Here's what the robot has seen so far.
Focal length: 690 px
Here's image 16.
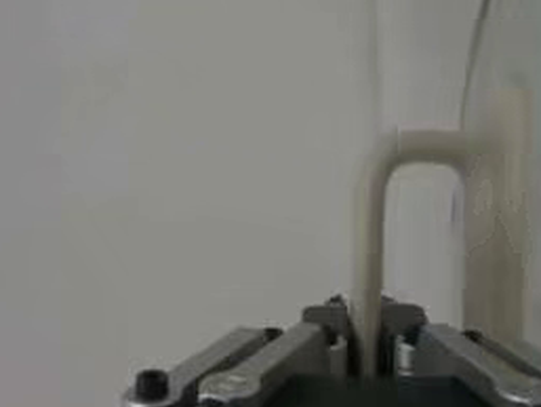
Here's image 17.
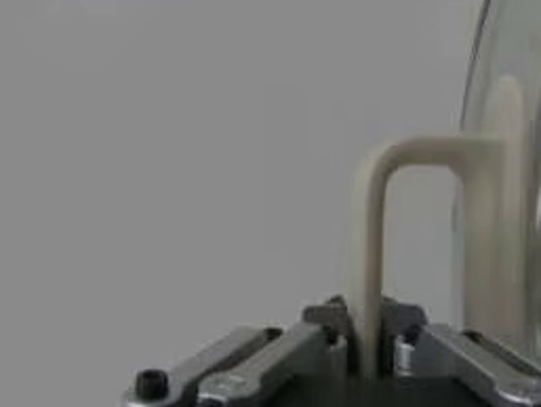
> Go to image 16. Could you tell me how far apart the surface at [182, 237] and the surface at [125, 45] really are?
Approximately 16.1 centimetres.
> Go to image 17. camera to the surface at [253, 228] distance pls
Looks like 51.6 centimetres.
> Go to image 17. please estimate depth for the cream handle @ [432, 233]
It's 50.4 centimetres away.
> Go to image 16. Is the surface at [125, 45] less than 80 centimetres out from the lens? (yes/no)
yes
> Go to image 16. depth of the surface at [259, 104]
Roughly 56.5 centimetres from the viewpoint.
